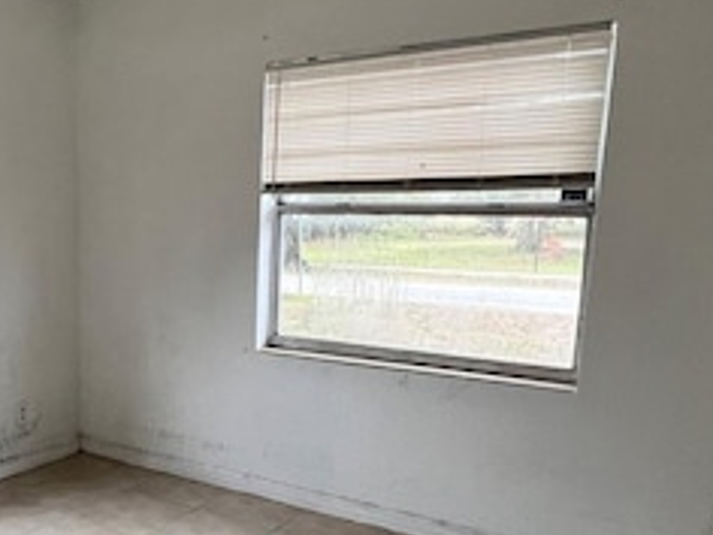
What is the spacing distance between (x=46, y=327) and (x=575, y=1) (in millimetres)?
2687

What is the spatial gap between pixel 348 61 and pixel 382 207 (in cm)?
61

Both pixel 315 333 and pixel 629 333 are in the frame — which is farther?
pixel 315 333

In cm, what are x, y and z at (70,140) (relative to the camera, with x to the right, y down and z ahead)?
(-148, -65, 392)

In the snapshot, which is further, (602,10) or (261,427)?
(261,427)

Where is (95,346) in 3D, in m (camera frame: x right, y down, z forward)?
(-1.40, 0.42, 4.01)

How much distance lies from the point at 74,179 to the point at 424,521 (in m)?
2.39

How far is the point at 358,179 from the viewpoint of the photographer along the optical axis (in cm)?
344

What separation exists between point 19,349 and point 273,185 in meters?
1.49

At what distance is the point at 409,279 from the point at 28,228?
1830mm

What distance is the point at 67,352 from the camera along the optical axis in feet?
13.1

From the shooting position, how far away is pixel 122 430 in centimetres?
397

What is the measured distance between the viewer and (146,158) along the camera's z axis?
3.80 metres

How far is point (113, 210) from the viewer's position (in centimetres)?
388

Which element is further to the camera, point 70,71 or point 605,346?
point 70,71

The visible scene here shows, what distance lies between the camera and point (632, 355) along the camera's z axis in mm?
3054

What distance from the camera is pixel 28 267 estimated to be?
12.1 feet

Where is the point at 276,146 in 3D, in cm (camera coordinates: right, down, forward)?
(-39, -52, 358)

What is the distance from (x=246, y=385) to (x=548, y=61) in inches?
70.3

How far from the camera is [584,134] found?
10.3 ft

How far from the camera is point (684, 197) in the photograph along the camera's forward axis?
2.98 m
